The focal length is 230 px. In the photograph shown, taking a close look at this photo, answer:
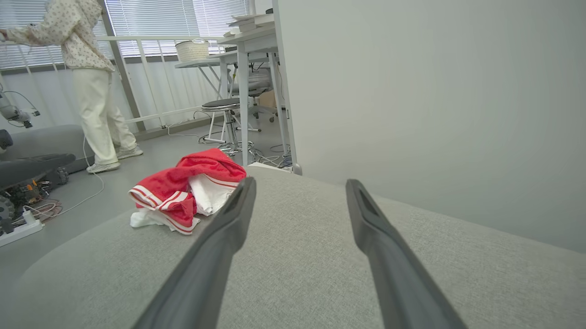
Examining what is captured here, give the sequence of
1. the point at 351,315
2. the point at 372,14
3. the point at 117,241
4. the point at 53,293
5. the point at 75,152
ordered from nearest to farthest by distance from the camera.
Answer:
the point at 351,315 → the point at 53,293 → the point at 117,241 → the point at 372,14 → the point at 75,152

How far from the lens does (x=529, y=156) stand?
1.274ft

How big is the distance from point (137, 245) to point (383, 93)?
1.924ft

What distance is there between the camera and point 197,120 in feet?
10.171

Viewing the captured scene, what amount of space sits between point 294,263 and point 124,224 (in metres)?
0.350

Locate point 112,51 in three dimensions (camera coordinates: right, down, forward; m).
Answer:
(-1.948, -1.232, 2.325)

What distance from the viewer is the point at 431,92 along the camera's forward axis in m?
0.465

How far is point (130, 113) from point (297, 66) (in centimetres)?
271.2

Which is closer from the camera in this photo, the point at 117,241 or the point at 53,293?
the point at 53,293

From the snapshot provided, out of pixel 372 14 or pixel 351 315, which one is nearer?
pixel 351 315

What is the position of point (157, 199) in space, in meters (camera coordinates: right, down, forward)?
(-0.217, 0.056, 0.357)

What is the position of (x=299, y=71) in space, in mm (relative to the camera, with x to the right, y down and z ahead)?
(20, -295, 704)

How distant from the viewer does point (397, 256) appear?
2.67 inches

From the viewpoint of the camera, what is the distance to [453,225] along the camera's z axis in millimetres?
313

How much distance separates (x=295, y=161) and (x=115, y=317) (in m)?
0.705

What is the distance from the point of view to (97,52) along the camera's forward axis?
1.692 m

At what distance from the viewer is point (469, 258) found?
0.249 meters

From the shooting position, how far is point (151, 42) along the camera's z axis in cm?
256.3

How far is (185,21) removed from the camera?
107.45 inches

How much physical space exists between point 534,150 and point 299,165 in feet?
2.098

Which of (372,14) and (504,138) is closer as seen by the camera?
(504,138)

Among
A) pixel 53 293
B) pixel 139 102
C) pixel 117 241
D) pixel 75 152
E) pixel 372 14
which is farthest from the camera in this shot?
pixel 139 102

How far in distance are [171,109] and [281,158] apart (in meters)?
2.082
